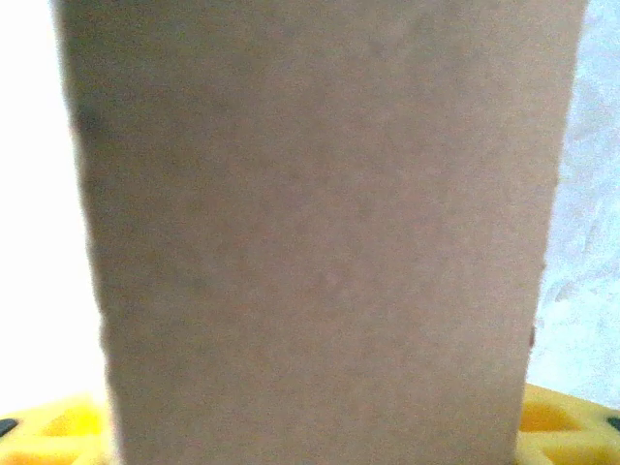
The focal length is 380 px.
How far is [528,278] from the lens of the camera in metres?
0.047

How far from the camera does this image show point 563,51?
0.136 feet

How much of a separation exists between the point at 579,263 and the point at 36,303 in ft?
0.992

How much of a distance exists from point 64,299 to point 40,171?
6.9 cm

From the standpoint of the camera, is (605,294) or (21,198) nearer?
(21,198)

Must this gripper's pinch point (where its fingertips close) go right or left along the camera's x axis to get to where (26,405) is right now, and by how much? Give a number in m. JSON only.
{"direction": "left", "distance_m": 0.163}

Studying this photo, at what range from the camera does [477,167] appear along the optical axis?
1.58 inches

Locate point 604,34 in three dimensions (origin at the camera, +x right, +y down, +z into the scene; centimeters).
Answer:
(14.5, -10.0, 18.6)

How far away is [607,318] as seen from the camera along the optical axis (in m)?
0.223

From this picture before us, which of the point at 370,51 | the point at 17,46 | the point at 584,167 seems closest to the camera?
the point at 370,51

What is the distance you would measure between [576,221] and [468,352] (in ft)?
0.680

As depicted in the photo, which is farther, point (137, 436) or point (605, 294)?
point (605, 294)

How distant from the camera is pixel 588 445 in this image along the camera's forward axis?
5.8 centimetres

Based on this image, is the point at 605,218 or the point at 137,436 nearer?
the point at 137,436

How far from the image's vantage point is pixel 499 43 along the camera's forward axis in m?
0.037

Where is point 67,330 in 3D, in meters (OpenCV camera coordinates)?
(-0.134, 0.052, 0.209)

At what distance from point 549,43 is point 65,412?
91 mm

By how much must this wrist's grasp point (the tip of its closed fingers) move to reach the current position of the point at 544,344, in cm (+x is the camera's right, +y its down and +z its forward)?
(14.0, 2.9, 13.2)

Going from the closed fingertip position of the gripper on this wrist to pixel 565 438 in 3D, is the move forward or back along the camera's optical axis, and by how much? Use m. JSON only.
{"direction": "back", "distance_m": 0.035}

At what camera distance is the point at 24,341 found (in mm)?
209

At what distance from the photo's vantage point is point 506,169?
0.137ft

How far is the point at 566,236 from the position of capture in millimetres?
210

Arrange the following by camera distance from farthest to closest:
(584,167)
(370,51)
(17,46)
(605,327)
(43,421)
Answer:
(605,327) → (584,167) → (17,46) → (43,421) → (370,51)

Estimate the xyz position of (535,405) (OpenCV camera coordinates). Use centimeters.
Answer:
(4.2, 3.2, 7.1)

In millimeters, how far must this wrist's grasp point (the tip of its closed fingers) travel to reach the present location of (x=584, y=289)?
202

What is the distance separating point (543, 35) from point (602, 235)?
22.1 cm

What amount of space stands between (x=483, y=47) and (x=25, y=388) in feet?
0.901
